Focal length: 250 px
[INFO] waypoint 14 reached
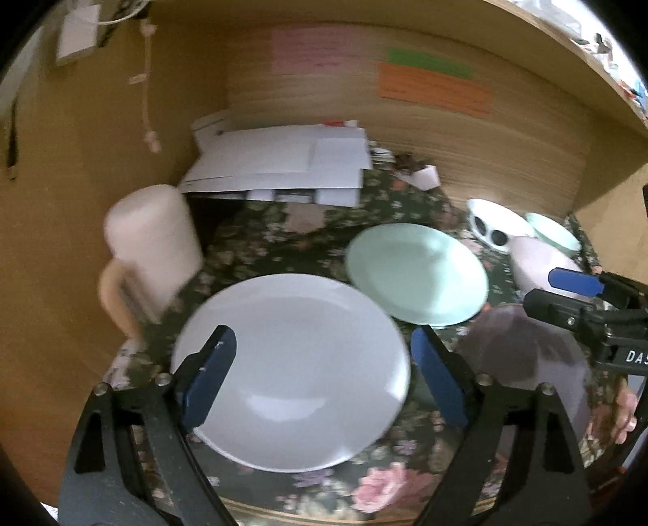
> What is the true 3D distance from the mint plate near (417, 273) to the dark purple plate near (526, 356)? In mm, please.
About 175 millimeters.
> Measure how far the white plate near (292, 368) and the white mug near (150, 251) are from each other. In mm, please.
About 153 millimeters.
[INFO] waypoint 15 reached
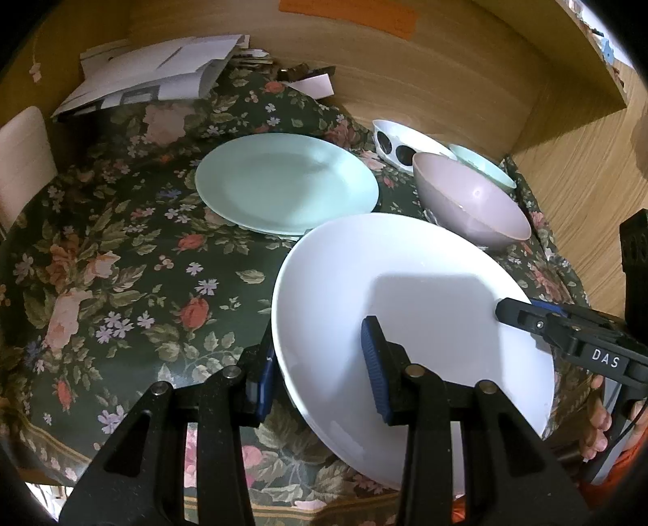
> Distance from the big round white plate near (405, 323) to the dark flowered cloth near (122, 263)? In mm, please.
About 206 millimeters.
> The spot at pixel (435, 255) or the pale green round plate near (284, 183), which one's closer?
The spot at pixel (435, 255).
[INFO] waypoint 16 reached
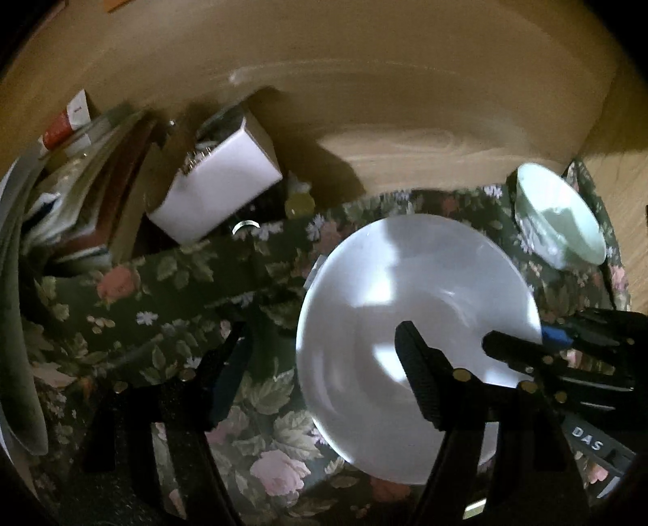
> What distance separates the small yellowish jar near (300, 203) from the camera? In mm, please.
About 144 millimeters.
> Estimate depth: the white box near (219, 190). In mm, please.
About 110 millimeters.
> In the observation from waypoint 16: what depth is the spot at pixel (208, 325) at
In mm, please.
About 153 millimeters.
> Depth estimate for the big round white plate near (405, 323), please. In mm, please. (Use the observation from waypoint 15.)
About 143 millimeters.
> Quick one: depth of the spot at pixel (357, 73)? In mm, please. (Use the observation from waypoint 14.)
About 310 millimeters.
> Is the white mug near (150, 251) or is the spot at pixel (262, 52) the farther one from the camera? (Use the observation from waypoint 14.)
The spot at pixel (262, 52).
